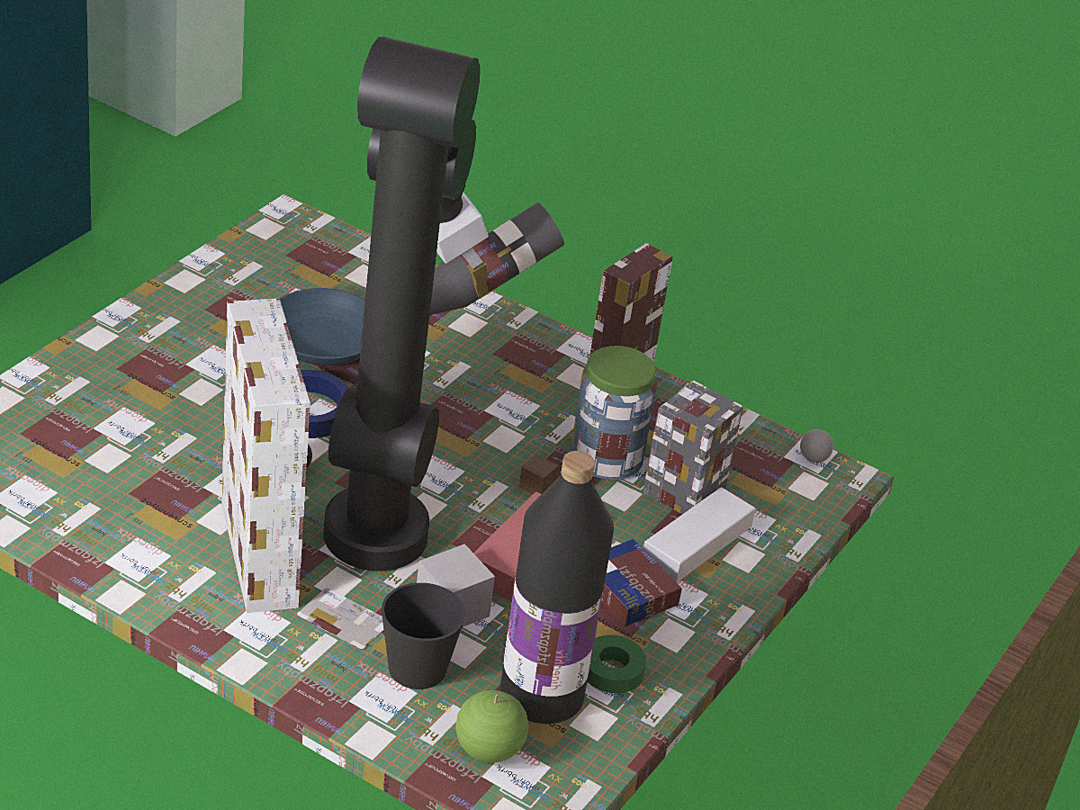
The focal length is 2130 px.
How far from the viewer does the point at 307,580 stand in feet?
7.55

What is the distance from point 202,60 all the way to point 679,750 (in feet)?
6.58

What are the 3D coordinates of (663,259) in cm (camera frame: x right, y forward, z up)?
(14.8, 254.3, 17.3)

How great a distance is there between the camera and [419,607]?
86.97 inches

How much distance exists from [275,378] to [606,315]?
21.52 inches

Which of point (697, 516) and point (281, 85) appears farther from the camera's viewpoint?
point (281, 85)

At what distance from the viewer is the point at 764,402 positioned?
4073 millimetres

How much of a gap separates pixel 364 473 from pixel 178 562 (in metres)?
0.23

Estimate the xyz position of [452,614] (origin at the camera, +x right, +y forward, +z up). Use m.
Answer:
(-0.090, 2.195, -0.215)

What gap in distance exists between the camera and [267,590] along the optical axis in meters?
2.24

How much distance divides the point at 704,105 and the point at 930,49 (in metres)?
0.71

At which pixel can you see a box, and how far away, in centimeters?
(691, 446), 240.1 centimeters

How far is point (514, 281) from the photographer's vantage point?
4.30 metres

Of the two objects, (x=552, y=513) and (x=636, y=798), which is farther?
(x=636, y=798)

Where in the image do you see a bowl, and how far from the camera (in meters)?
(324, 325), 2.666 meters

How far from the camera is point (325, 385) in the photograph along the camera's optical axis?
2.55 m

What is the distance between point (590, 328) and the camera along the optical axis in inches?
165.42

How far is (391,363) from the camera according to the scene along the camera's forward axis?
2185 millimetres

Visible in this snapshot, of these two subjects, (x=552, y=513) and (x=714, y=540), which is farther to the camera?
(x=714, y=540)
